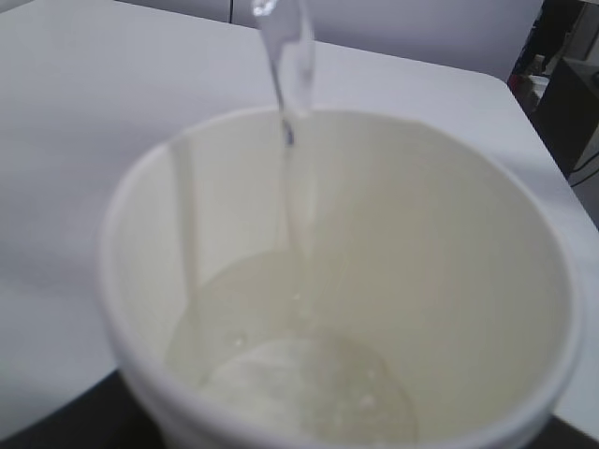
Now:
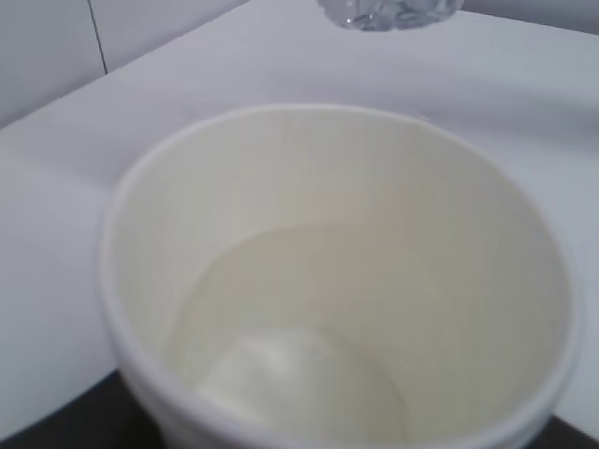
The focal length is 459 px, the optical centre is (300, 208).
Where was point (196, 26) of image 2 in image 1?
out of view
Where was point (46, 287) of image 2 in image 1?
out of view
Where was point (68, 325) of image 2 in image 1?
out of view
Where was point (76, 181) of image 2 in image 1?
out of view
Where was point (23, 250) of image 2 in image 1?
out of view
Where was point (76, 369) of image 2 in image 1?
out of view
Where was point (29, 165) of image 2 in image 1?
out of view
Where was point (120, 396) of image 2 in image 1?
on the gripper
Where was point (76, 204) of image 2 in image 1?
out of view
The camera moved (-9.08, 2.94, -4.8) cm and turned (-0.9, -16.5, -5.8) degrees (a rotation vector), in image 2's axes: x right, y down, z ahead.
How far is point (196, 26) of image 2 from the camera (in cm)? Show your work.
Match in image 1: out of view, so can't triangulate
Depth by eye ≈ 54.7 cm
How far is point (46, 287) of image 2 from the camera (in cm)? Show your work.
Match in image 1: out of view, so can't triangulate
Depth by eye ≈ 23.5 cm
